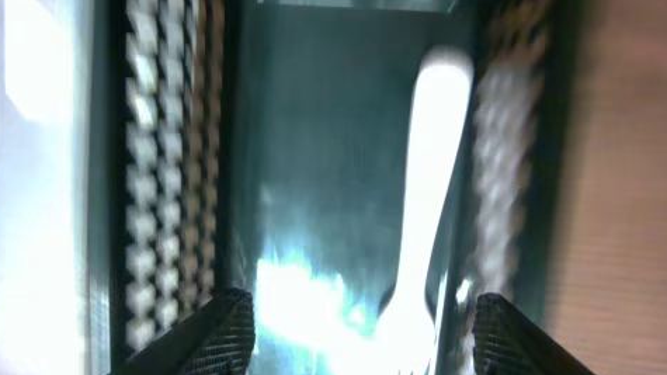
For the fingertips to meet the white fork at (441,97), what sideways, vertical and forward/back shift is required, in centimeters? 3.4 right, 1.4 up, 11.9 forward
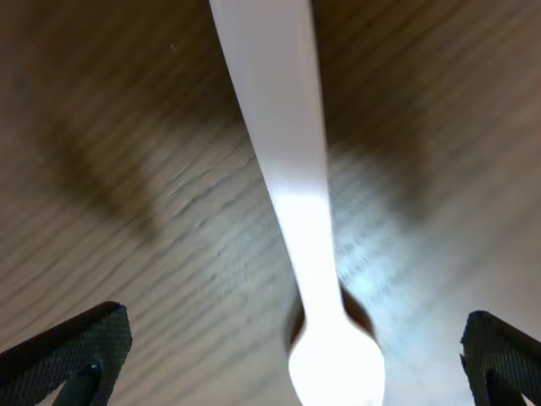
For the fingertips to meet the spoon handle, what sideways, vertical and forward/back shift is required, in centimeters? 0.7 left, 7.3 up, 2.4 forward
